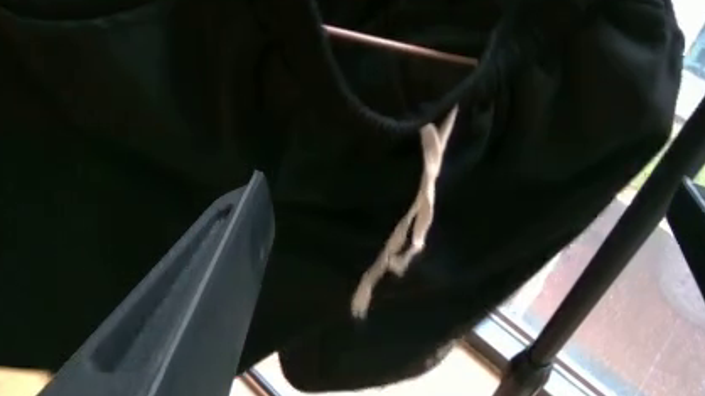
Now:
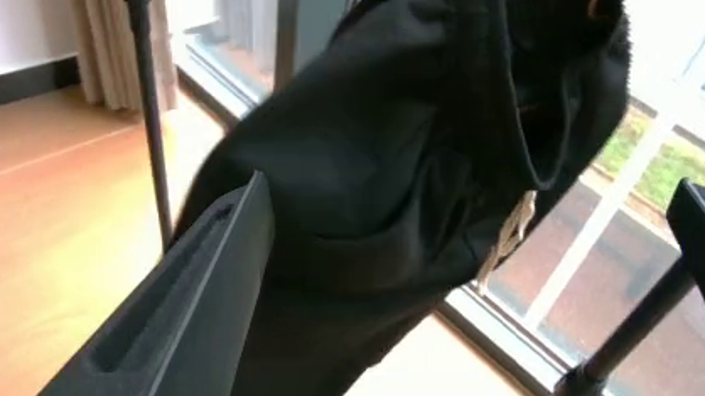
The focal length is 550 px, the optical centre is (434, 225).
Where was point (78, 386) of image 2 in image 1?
on the gripper
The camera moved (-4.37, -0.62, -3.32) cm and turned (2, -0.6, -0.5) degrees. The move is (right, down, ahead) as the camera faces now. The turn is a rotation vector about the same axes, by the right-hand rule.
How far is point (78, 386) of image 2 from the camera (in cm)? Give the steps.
Same point in image 1: it moves with the camera, so can't triangulate
Estimated depth ≈ 8.7 cm
